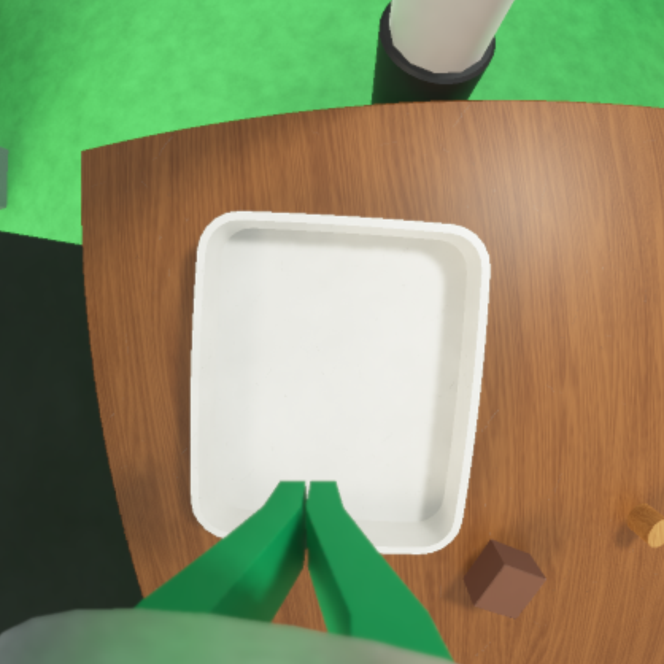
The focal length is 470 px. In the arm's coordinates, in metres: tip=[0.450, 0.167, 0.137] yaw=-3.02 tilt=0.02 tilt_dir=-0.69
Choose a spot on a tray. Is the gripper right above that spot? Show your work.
Tray: pixel (337, 369)
Where the gripper would land: (334, 373)
Gap right in the image ≈ 0.002 m
Gap up in the image ≈ 0.004 m
Image right, in the arm's axes = (cos(yaw), sin(yaw)) = (cos(-3.02), sin(-3.02)) = (-0.993, -0.121)
Image up, in the arm's axes = (-sin(yaw), cos(yaw)) = (0.121, -0.993)
Move = gap right · image right + gap up · image up = 0.002 · (-0.993, -0.121) + 0.004 · (0.121, -0.993) = (-0.002, -0.004) m
Goal = tip + move = (0.450, 0.167) + (-0.002, -0.004) = (0.448, 0.163) m
Distance to move = √((-0.002)² + (-0.004)²) = 0.004 m
Lined up (within 0.02 m)? 0.004 < 0.02, so yes
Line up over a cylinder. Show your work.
Cylinder: pixel (650, 525)
Where the gripper would land: (334, 373)
Gap right in the image ≈ 0.258 m
Gap up in the image ≈ -0.133 m
Image right, in the arm's axes = (cos(yaw), sin(yaw)) = (cos(-3.02), sin(-3.02)) = (-0.993, -0.121)
Image up, in the arm's axes = (-sin(yaw), cos(yaw)) = (0.121, -0.993)
Move = gap right · image right + gap up · image up = 0.258 · (-0.993, -0.121) + (-0.133) · (0.121, -0.993) = (-0.272, 0.101) m
Goal = tip + move = (0.450, 0.167) + (-0.272, 0.101) = (0.178, 0.268) m
Distance to move = √((-0.272)² + 0.101²) = 0.290 m
Lined up to begin with (within 0.02 m)? 0.290 ≥ 0.02, so no
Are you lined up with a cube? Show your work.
Cube: pixel (502, 580)
Where the gripper would land: (334, 373)
Gap right in the image ≈ 0.124 m
Gap up in the image ≈ -0.154 m
Image right, in the arm's axes = (cos(yaw), sin(yaw)) = (cos(-3.02), sin(-3.02)) = (-0.993, -0.121)
Image up, in the arm's axes = (-sin(yaw), cos(yaw)) = (0.121, -0.993)
Move = gap right · image right + gap up · image up = 0.124 · (-0.993, -0.121) + (-0.154) · (0.121, -0.993) = (-0.142, 0.138) m
Goal = tip + move = (0.450, 0.167) + (-0.142, 0.138) = (0.308, 0.305) m
Distance to move = √((-0.142)² + 0.138²) = 0.198 m
Lined up (within 0.02 m)? 0.198 ≥ 0.02, so no
